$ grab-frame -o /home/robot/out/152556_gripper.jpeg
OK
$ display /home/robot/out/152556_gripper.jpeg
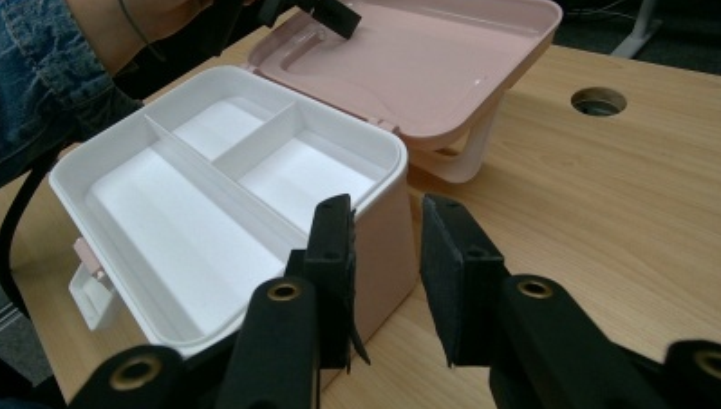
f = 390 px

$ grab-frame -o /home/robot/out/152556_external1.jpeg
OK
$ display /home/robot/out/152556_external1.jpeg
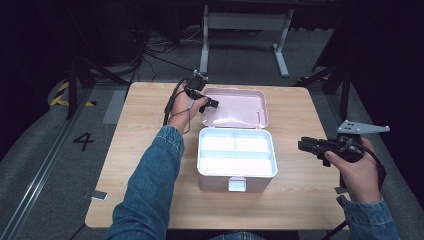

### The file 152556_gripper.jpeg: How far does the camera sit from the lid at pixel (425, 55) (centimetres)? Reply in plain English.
31.5 centimetres or so.

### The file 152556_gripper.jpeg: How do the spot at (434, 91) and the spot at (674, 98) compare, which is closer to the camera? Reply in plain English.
The spot at (434, 91) is the nearer one.

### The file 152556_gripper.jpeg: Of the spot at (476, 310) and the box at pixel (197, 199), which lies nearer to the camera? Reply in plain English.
The spot at (476, 310) is nearer.

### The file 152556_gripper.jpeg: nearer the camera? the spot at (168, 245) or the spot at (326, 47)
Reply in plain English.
Looks like the spot at (168, 245).

